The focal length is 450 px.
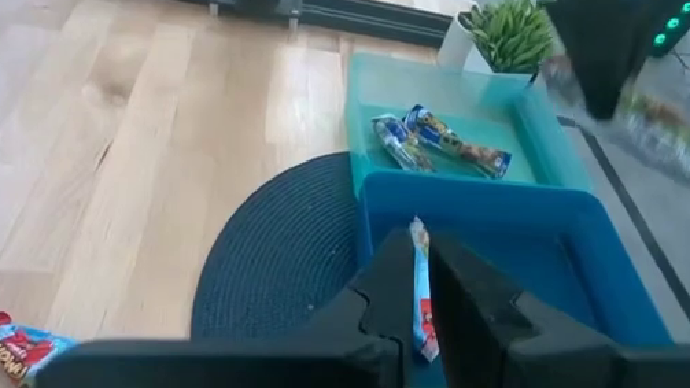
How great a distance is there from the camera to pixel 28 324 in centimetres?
33.3

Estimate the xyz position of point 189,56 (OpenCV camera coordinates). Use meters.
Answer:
(-0.193, -0.172, 0.561)

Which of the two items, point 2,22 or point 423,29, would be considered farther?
point 423,29

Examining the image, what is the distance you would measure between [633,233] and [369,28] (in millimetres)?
1864

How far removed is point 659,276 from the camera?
180.2cm

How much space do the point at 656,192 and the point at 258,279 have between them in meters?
2.481

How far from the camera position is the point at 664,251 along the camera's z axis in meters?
1.910

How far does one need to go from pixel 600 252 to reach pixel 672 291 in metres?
1.768

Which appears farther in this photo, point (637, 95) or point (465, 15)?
point (465, 15)

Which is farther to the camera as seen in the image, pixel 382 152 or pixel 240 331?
pixel 382 152

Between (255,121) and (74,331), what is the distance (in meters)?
0.273

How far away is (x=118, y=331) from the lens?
343 millimetres

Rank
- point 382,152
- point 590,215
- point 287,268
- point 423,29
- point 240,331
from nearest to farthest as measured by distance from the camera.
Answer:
point 240,331
point 287,268
point 590,215
point 382,152
point 423,29

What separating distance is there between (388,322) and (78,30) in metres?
0.618

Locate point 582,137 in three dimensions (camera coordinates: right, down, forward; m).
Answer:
(1.322, -0.313, 2.355)

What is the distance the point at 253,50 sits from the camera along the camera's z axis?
0.599m

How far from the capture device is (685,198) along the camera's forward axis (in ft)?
7.259

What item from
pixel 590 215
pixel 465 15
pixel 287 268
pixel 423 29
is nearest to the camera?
pixel 287 268

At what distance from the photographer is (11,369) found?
0.966ft

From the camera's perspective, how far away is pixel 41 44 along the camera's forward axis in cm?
51.5

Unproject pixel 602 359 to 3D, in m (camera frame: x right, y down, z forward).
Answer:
(0.023, 0.015, 0.038)

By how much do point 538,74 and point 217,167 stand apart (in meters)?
0.435

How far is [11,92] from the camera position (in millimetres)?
462
